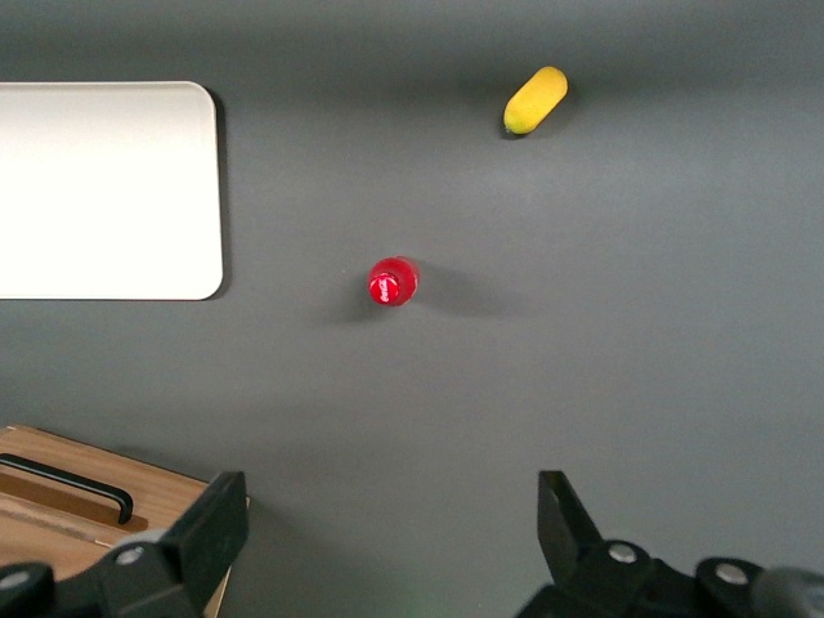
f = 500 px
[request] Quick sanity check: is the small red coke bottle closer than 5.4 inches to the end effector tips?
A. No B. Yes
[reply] A.
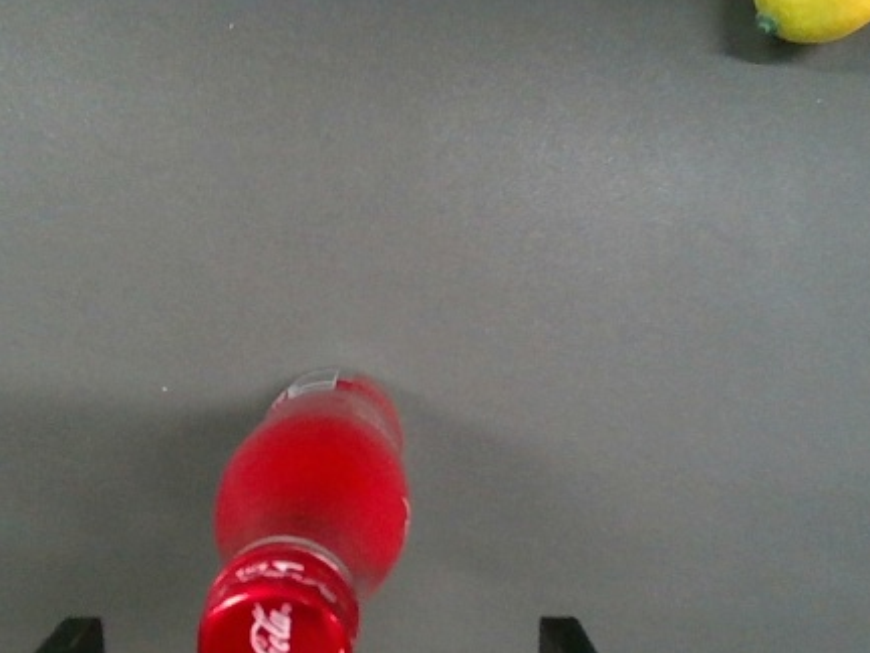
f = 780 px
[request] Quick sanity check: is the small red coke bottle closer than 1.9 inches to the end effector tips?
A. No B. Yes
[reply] B.
